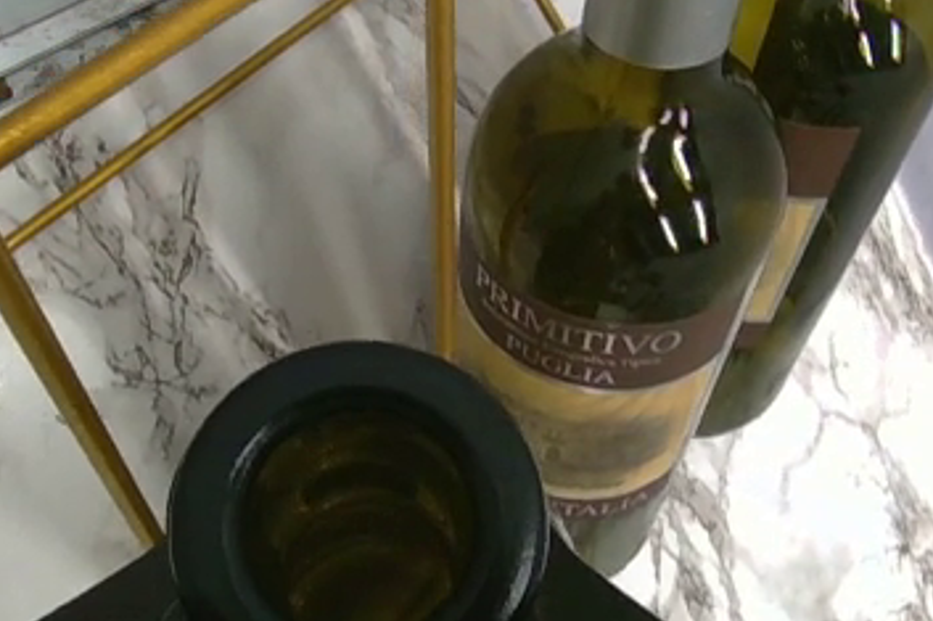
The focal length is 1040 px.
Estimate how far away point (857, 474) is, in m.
0.511
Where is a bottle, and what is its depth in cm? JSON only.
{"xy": [622, 194], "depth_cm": 21.3}
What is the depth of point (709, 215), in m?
0.217
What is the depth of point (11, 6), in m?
0.345
